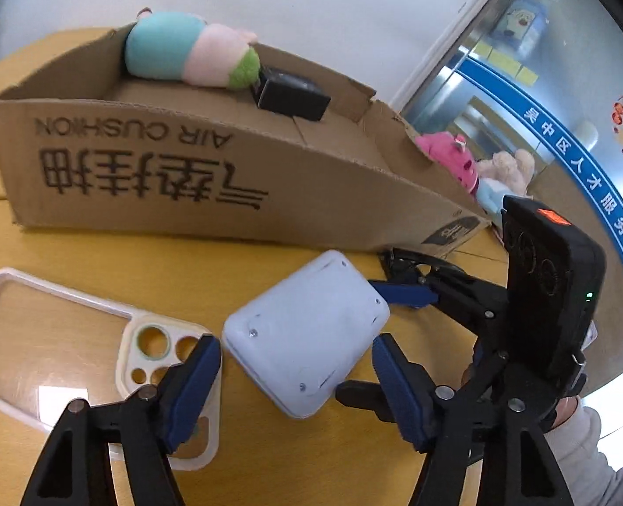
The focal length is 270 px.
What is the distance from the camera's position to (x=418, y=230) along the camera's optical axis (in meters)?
0.229

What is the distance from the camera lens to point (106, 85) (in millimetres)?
187

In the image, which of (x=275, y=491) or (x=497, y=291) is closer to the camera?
(x=275, y=491)

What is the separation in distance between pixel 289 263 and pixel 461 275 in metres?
0.141

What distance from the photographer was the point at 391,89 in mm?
940

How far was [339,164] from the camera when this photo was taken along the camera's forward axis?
0.465ft

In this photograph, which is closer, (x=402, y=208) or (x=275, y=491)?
(x=275, y=491)

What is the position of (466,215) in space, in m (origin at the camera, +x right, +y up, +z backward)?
(0.151, 0.038, -0.229)

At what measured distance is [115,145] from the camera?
0.089 meters

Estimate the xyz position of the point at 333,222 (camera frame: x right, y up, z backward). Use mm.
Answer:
(15, 21, -189)

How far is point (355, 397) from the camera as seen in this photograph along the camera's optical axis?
120 millimetres

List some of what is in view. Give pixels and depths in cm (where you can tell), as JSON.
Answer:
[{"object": "small black box", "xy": [292, 97], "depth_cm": 33.0}, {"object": "clear phone case", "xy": [55, 336]}, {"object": "low cardboard box", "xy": [191, 174], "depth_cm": 12.0}, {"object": "plush toy", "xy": [191, 51], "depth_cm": 23.1}]

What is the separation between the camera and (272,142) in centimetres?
11.9

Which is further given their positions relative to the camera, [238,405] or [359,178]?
[359,178]

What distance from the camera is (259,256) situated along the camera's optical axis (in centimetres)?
18.5

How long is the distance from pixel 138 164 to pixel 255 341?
0.103m

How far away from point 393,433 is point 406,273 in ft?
0.449

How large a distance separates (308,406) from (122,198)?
144 mm
